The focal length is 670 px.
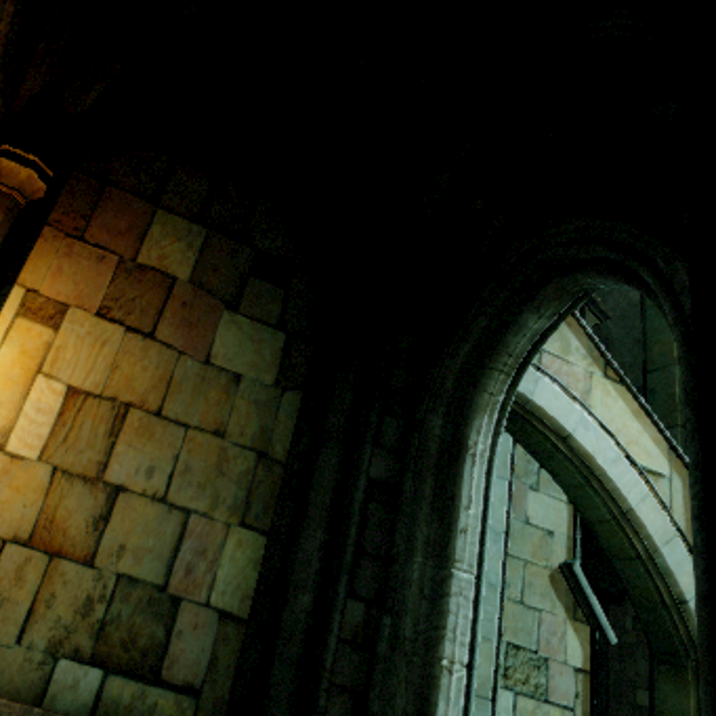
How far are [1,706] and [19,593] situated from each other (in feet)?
2.66

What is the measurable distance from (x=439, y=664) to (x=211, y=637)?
201cm

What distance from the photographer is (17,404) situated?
19.6 ft

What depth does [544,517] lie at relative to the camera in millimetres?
13051

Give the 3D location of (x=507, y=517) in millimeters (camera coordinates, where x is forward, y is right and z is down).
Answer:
(12615, 2455, 2664)

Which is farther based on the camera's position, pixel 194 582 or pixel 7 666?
pixel 194 582

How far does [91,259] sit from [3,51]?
2302mm

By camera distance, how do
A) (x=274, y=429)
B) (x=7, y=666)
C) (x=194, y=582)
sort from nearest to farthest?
(x=7, y=666) < (x=194, y=582) < (x=274, y=429)

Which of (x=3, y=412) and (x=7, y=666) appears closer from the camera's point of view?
(x=7, y=666)

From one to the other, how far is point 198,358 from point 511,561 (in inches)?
302

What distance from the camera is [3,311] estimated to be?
241 inches

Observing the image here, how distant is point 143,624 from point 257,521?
1.38 metres

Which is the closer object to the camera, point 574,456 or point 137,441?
point 137,441

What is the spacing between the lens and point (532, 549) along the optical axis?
41.7ft

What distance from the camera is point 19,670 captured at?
5.52 m

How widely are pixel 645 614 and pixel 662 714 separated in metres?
0.96

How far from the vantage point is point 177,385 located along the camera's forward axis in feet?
22.3

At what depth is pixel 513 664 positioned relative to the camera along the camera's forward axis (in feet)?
39.0

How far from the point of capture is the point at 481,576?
6.65 metres

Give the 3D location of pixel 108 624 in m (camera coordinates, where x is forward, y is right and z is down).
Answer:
(5.93, -2.22, 2.29)

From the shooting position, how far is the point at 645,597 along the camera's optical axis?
836 centimetres

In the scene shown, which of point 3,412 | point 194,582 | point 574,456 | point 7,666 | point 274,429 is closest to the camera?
point 7,666

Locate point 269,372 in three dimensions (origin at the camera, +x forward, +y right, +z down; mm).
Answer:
(7328, -1003, 128)
